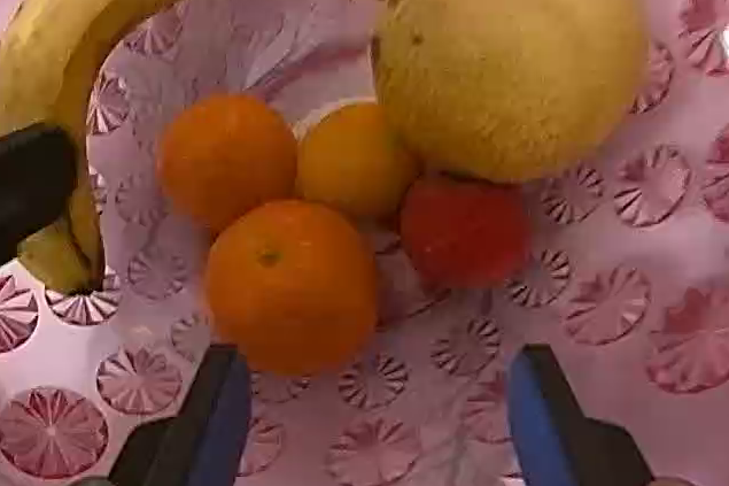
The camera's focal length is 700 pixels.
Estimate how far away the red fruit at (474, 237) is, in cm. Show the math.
Real size ~ 3.3 cm
Opposite edges: (398, 225), (527, 246)
Apparent size = sqrt((527 - 398)**2 + (246 - 225)**2) = 131 px
Distance from the camera = focal length * real size / apparent size = 700 * 3.3 / 131 = 17.6 cm
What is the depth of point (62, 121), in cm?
18.3
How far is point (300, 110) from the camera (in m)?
0.231
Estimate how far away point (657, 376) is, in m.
0.136
